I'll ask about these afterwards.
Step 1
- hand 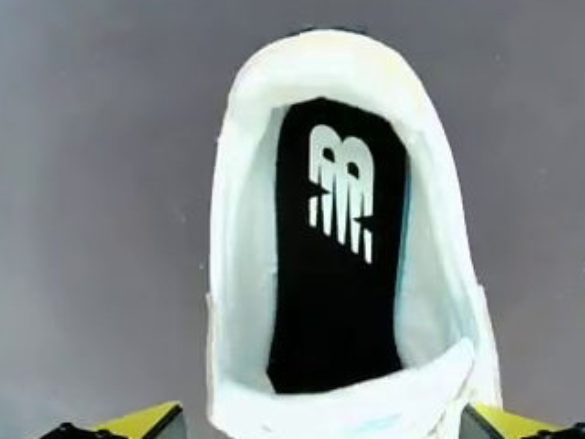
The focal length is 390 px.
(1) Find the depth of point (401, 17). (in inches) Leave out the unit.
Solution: 7.4
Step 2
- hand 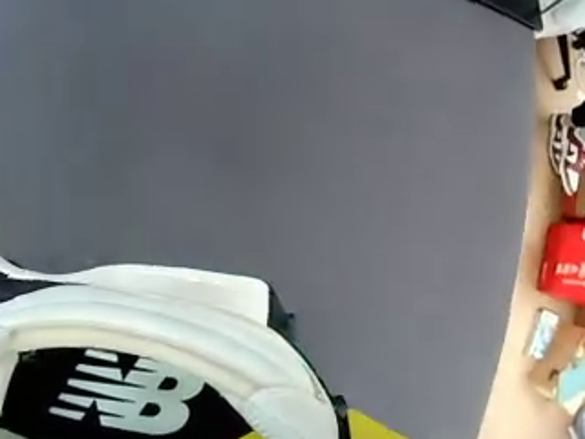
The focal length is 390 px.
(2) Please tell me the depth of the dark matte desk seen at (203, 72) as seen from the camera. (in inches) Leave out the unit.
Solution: 15.7
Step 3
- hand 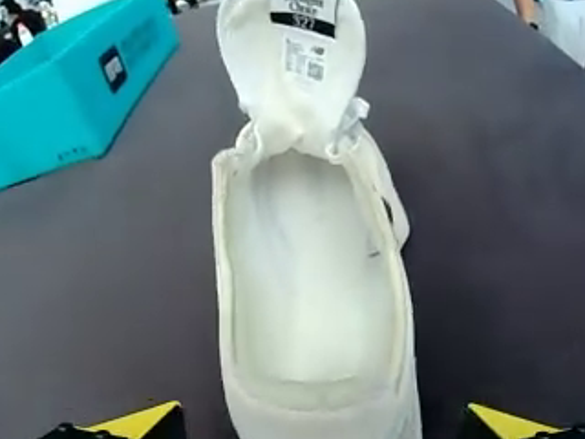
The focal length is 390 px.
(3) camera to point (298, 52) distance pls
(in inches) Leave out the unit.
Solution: 7.0
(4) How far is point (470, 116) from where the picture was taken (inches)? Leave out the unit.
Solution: 13.8
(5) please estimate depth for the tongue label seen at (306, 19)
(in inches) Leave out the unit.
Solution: 6.5
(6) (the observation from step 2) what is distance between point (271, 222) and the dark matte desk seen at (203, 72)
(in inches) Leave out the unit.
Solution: 7.2
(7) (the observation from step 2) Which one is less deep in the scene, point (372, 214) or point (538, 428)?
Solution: point (372, 214)
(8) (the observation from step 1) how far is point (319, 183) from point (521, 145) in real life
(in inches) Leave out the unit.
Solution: 4.7
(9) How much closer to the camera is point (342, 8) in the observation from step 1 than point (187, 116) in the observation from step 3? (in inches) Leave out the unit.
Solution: 9.9
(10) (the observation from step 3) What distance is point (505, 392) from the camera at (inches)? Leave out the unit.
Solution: 6.9
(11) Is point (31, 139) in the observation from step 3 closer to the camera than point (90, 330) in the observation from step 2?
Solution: no
